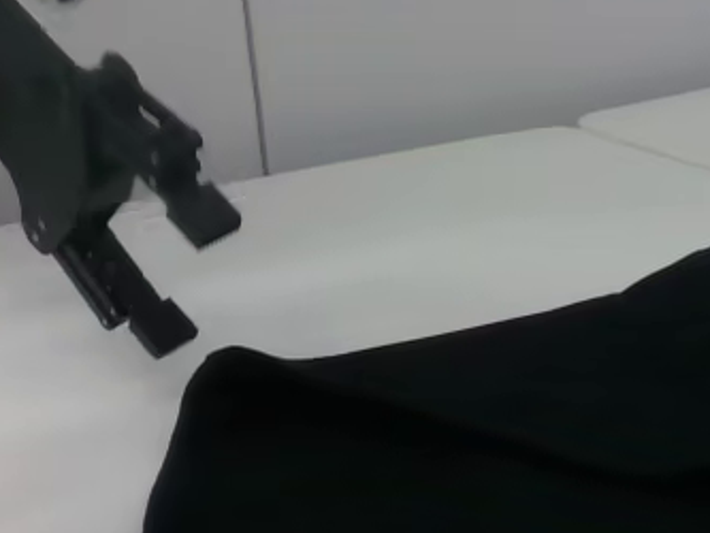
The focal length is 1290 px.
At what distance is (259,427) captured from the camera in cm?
46.3

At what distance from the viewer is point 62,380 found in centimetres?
54.0

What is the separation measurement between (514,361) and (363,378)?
59 millimetres

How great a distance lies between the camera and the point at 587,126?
2.861 ft

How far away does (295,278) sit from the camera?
24.86 inches

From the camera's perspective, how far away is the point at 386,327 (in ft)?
1.835

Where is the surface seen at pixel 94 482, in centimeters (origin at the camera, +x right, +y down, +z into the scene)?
(-8.9, 7.4, 45.1)

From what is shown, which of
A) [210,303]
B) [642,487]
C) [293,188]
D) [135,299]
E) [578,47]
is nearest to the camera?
[642,487]

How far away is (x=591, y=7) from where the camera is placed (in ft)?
3.004

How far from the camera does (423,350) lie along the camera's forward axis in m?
0.512

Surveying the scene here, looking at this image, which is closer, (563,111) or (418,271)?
(418,271)

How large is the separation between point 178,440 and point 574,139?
453 mm

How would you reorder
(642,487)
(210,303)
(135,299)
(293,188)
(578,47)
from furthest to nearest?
(578,47)
(293,188)
(210,303)
(135,299)
(642,487)

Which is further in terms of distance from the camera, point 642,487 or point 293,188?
point 293,188

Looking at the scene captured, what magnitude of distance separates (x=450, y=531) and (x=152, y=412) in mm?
153

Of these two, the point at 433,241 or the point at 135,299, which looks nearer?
the point at 135,299

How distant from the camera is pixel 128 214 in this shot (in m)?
0.762

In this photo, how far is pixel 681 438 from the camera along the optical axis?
0.434 m

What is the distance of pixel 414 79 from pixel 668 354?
43.4cm

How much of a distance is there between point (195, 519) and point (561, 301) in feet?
0.718

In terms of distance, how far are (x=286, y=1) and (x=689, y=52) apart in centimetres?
31.5

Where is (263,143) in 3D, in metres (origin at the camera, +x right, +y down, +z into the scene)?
(-0.061, -0.082, 0.869)

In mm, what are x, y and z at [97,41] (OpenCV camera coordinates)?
(-160, -140, 813)
